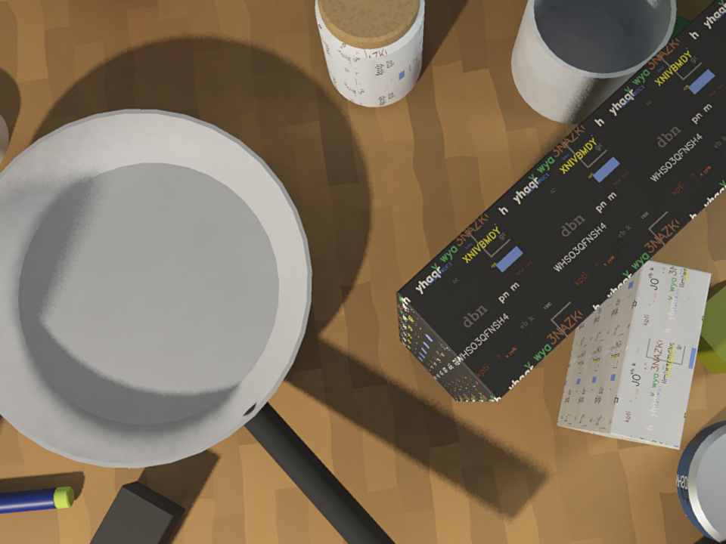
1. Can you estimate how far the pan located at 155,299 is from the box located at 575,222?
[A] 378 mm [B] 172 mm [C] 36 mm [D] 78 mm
[A]
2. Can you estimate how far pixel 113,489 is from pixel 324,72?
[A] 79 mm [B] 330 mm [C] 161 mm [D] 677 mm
[B]
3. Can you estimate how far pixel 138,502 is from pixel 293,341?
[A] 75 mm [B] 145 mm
[B]
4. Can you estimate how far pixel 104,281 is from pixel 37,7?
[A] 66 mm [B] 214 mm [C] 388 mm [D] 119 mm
[B]
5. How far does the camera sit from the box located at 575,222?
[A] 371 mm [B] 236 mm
[A]
